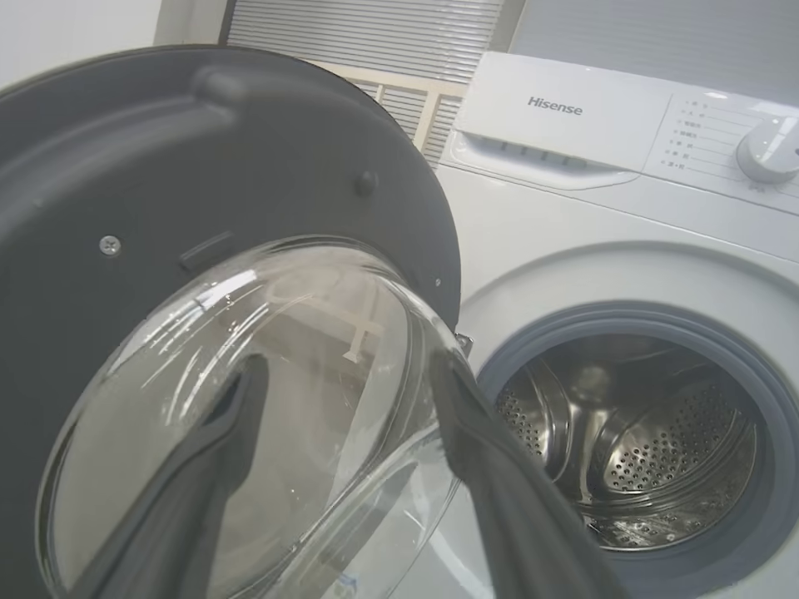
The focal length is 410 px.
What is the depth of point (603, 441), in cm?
44.0
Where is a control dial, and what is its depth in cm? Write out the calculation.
Location: (779, 146)
Edges: (761, 123), (797, 173)
Span in pixels = sqrt((797 - 761)^2 + (173 - 123)^2) = 62 px
Real span: about 5.5 cm
Distance = focal length * real span / span in pixels = 410 * 5.5 / 62 = 36.4 cm
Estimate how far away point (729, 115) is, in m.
0.367
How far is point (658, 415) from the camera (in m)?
0.410
